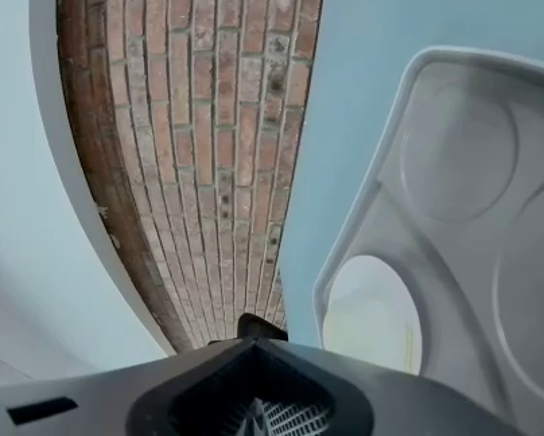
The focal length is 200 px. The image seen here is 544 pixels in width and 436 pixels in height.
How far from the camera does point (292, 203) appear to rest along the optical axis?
63.5cm

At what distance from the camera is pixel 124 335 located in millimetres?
1001

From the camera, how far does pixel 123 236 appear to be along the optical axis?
71.9 centimetres

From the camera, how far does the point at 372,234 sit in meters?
0.194

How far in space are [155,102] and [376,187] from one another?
0.580 meters

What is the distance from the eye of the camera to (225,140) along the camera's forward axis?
561 mm

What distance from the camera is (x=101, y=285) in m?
0.695

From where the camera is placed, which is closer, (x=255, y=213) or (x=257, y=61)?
(x=257, y=61)

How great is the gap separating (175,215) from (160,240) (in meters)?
0.150

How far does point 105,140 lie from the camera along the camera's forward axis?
509 mm

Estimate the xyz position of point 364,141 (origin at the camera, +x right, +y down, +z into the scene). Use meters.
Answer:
(0.121, -0.102, 0.256)

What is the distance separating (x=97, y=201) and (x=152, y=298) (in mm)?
635

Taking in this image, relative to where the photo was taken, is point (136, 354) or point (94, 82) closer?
point (94, 82)

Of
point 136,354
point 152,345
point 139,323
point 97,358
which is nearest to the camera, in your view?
point 139,323

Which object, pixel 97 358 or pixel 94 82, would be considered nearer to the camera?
pixel 94 82

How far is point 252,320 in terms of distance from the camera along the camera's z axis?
30.09 inches

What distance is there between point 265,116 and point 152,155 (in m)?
0.354

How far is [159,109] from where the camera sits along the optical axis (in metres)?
0.491

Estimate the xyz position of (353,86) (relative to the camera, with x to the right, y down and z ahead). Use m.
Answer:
(0.124, -0.200, 0.279)

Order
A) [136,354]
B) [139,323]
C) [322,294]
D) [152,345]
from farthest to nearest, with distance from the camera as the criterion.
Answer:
[136,354], [152,345], [139,323], [322,294]

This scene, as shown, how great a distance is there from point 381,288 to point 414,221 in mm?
66

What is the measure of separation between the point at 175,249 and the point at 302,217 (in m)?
0.553

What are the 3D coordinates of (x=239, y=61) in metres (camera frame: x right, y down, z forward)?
(-0.074, -0.393, 0.449)
